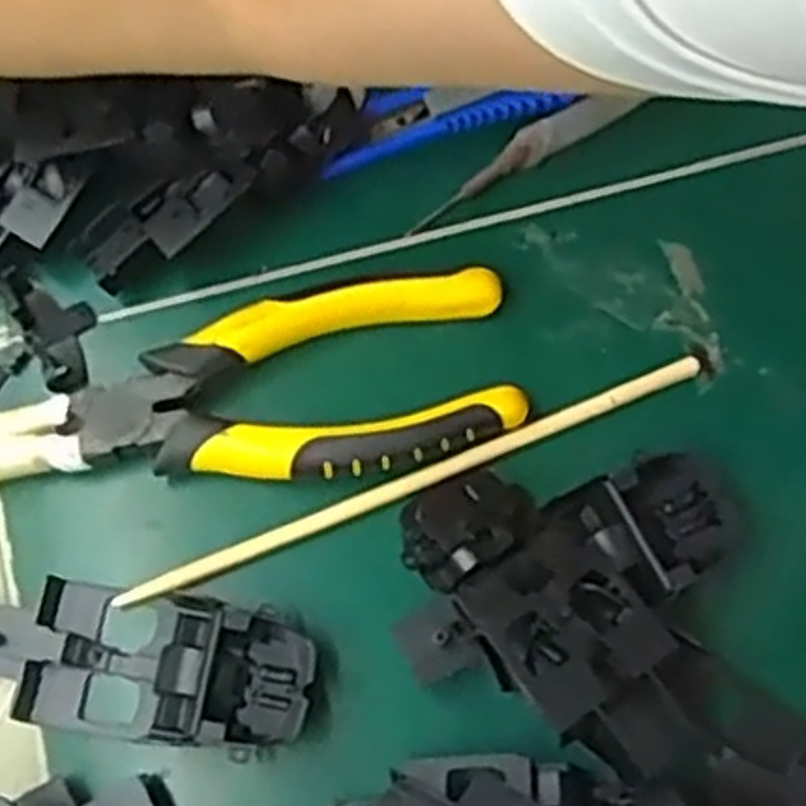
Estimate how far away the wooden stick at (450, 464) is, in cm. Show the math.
Edge pixels: (112, 607), (712, 357)
Real span ≈ 19.9 cm
Apparent span = √((712 − 112)² + (607 − 357)²) = 650 px
Focal length ≈ 1130 px
Distance from the camera = focal length × real span ÷ apparent span = 1130 × 19.9 ÷ 650 = 34.6 cm
